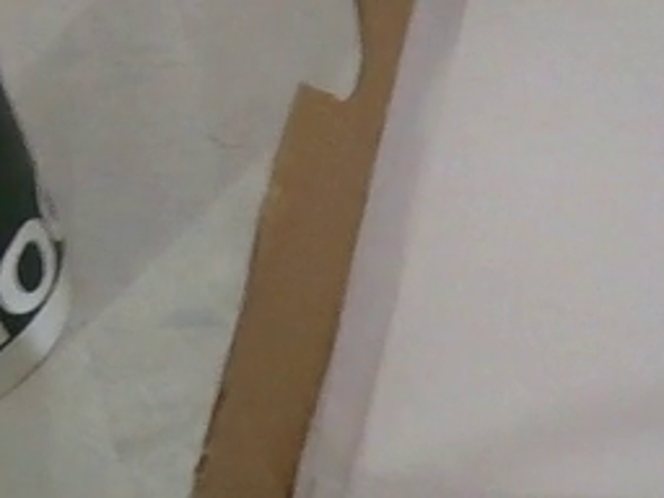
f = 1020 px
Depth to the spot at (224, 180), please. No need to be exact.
Roughly 260 millimeters from the viewpoint.

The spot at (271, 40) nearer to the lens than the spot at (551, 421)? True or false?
False

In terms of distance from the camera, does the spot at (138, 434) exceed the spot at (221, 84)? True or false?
False

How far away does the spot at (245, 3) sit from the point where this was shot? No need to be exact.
317 millimeters or so.

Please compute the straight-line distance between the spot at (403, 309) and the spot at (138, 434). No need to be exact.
It's about 60 millimeters.

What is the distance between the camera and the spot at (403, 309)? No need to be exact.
I'd say 198 millimeters.

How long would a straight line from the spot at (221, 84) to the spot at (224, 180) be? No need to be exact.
Just about 41 millimeters.

